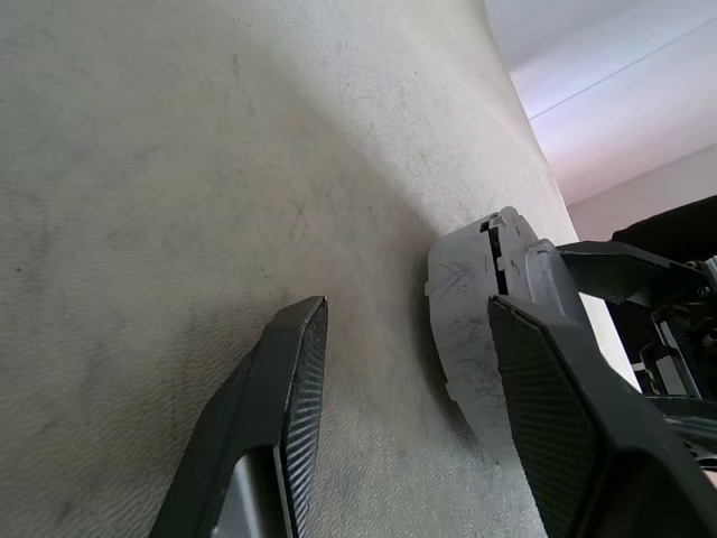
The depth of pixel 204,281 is 9.1 centimetres.
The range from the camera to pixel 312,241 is 12.3 centimetres.
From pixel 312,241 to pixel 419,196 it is 8.7 centimetres.
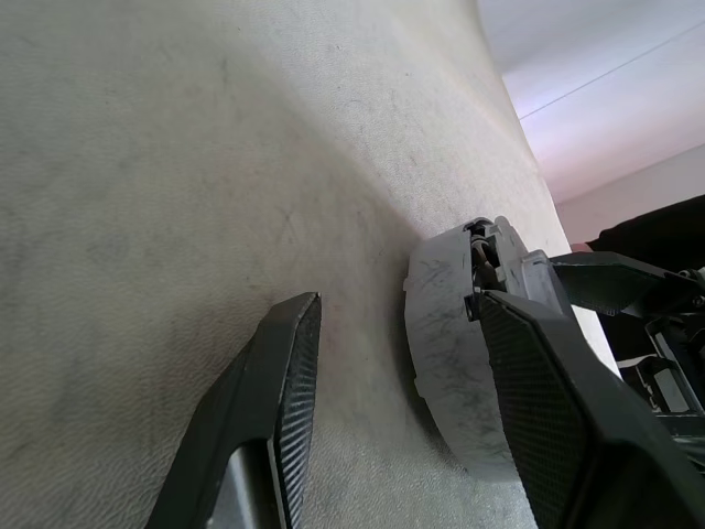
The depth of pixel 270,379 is 7.0 centimetres.
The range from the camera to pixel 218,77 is 12.2 centimetres.
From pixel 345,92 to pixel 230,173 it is 9.4 centimetres.
